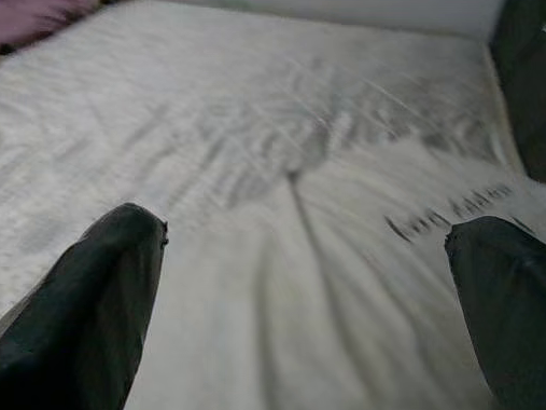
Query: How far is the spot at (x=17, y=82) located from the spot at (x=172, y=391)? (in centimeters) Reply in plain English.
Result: distance from the spot at (x=17, y=82) to the spot at (x=172, y=391) is roughly 89.6 cm
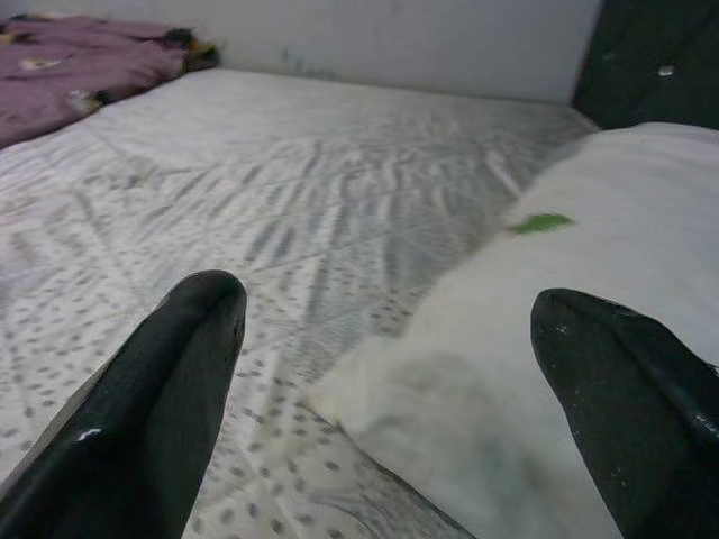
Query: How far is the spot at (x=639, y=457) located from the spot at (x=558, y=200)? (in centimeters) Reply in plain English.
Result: distance from the spot at (x=639, y=457) to the spot at (x=558, y=200) is roughly 30.9 cm
